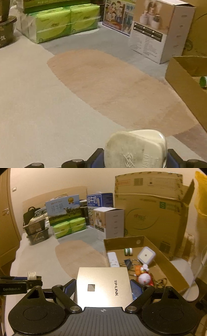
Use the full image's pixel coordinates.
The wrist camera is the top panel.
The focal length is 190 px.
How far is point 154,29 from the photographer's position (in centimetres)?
49.5

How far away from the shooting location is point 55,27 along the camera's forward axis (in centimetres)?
59.4

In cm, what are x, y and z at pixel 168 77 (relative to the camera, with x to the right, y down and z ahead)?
(16.1, -1.9, 44.9)

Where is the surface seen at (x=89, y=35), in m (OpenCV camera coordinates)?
(-0.055, -0.174, 0.656)

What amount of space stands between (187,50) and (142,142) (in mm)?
541

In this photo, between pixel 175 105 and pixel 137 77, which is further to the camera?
pixel 137 77

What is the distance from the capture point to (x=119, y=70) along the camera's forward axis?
1.572 ft

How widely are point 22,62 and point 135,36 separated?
13.49 inches

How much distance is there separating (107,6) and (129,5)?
0.114 m

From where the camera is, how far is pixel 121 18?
685 millimetres

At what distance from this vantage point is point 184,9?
0.461 meters

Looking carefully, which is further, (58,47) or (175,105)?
(58,47)

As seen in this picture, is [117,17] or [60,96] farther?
[117,17]

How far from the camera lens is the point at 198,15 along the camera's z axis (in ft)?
1.648

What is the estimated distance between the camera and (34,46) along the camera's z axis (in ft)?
1.877

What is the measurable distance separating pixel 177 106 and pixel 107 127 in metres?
0.165

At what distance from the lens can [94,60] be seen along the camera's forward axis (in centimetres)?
50.9
